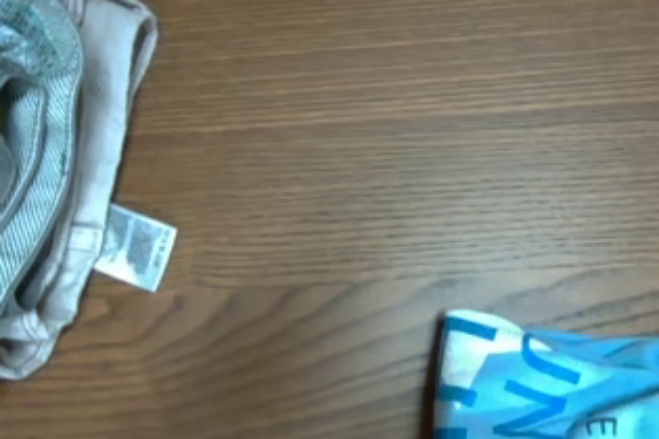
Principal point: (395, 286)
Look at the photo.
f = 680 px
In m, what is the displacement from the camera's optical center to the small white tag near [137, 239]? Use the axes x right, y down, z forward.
[-0.138, -0.025, 0.364]
